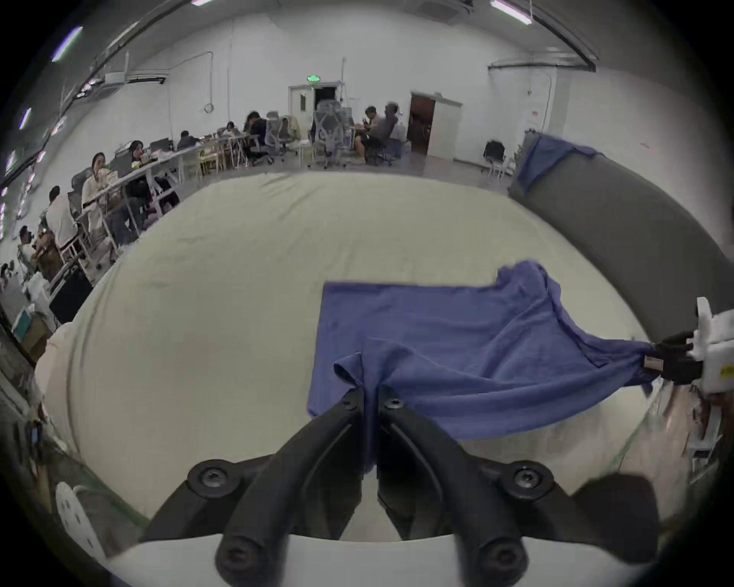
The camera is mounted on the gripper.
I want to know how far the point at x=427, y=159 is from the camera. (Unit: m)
Somewhere near 5.39 meters.

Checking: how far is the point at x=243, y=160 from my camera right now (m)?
Roughly 3.61 meters.

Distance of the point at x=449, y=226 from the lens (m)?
The camera is 0.66 meters from the point at x=449, y=226.

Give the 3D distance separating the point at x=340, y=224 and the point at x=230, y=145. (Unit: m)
roughly 5.07 meters

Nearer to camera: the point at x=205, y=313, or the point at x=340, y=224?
That would be the point at x=205, y=313.

